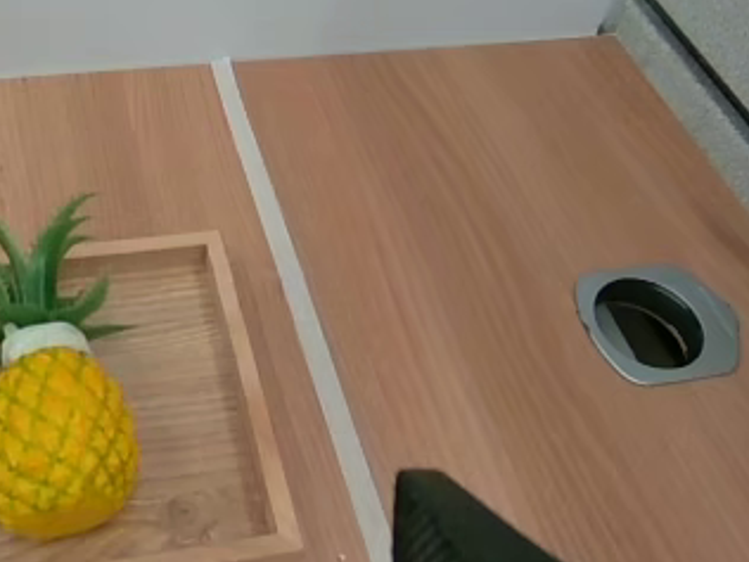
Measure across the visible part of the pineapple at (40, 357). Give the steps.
Actual size ≈ 11.6 cm
Opposite edges: (17, 246), (77, 531)
Apparent size = √((77 − 17)² + (531 − 246)²) = 291 px
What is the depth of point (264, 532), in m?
0.360
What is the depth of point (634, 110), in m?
0.559
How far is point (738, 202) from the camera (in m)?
0.514
